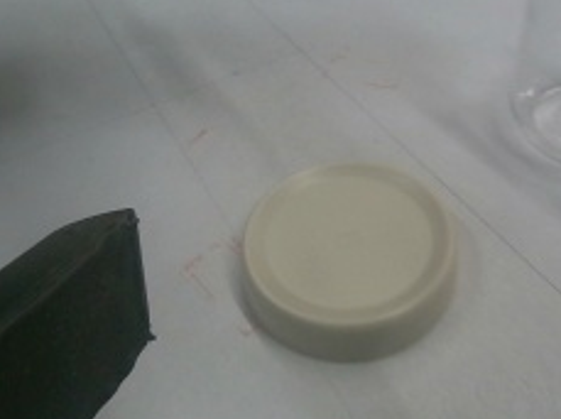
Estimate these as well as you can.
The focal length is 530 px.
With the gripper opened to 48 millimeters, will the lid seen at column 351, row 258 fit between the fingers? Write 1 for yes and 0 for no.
0
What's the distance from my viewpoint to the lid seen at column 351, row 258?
The lid seen at column 351, row 258 sits about 20.2 centimeters away.
